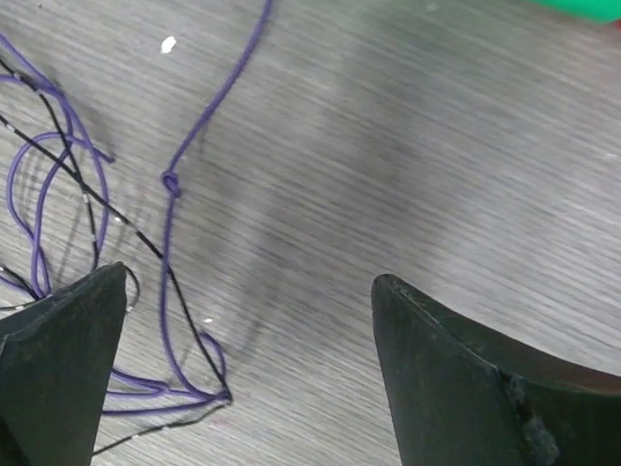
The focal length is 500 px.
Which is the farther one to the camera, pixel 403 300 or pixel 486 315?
pixel 486 315

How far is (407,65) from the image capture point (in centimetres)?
15.5

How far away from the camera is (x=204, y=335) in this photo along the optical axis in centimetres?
18.4

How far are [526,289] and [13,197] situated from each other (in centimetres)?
18.3

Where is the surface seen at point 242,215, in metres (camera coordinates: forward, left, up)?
(0.171, 0.024, 0.006)

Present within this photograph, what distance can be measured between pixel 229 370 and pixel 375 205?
0.082m

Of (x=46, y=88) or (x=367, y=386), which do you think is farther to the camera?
(x=367, y=386)

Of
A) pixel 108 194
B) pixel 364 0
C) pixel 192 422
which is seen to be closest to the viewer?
pixel 364 0

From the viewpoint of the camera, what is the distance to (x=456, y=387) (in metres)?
0.093

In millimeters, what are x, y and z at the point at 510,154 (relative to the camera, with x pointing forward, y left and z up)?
(161, -61, 24)

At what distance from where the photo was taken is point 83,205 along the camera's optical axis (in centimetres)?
17.3

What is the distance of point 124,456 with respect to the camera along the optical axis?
201 millimetres

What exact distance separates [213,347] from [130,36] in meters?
0.113

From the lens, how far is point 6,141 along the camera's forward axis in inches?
6.64

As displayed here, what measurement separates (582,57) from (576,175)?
3.5cm

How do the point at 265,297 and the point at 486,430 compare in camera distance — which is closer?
the point at 486,430

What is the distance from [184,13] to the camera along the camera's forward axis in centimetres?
15.4

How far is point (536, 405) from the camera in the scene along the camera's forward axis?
68 millimetres

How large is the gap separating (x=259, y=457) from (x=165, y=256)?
8.8cm

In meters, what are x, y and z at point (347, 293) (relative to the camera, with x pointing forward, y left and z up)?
(0.176, -0.012, -0.021)

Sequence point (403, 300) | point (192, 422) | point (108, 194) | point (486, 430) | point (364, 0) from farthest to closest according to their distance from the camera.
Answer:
point (192, 422) → point (108, 194) → point (364, 0) → point (403, 300) → point (486, 430)

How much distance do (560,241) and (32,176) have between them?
18.1 cm

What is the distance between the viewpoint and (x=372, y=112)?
0.160 m
